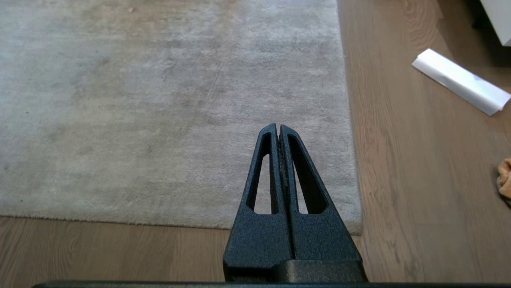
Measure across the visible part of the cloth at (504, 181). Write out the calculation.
True size ≈ 10.2 cm
Edges: (504, 160), (504, 196)
Size in the image = 196 - 160 = 36 px
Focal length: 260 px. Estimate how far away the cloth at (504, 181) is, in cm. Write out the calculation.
Distance = focal length × true size / size in the image = 260 × 10.2 / 36 = 73.7 cm
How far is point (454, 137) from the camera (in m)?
0.798
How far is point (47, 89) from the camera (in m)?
0.879
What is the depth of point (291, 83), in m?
0.887
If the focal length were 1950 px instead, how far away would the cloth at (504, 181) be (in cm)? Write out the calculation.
Distance = focal length × true size / size in the image = 1950 × 10.2 / 36 = 552.5 cm
